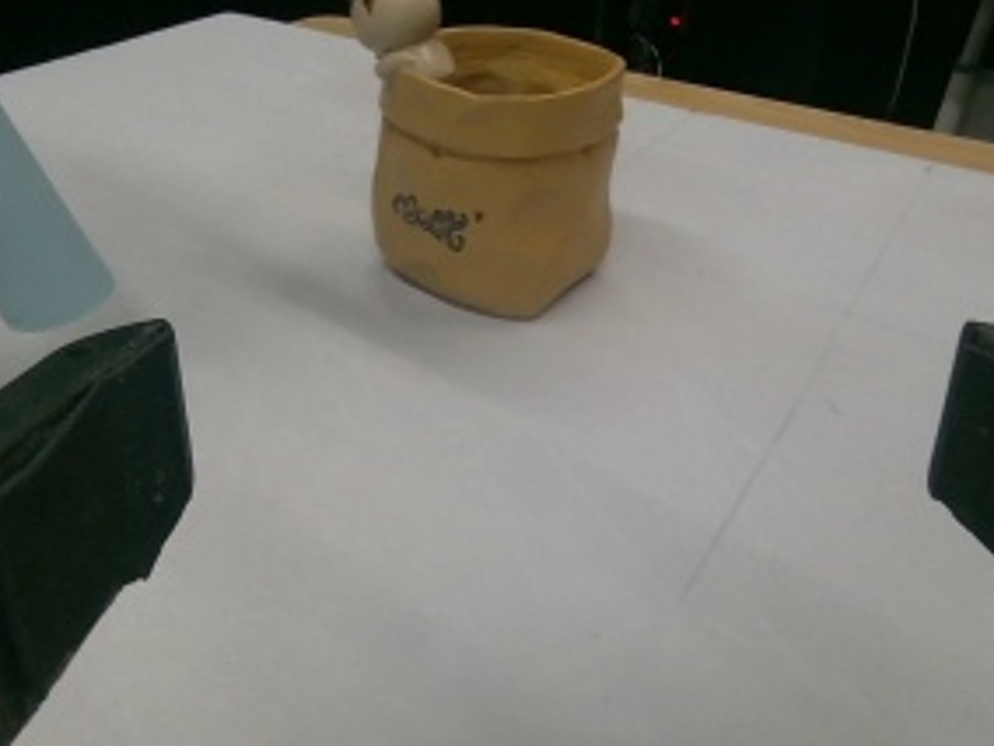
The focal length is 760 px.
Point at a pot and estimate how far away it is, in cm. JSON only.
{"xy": [498, 169], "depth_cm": 22.5}
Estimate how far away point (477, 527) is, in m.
0.18
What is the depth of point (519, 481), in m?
0.20
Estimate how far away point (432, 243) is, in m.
0.25
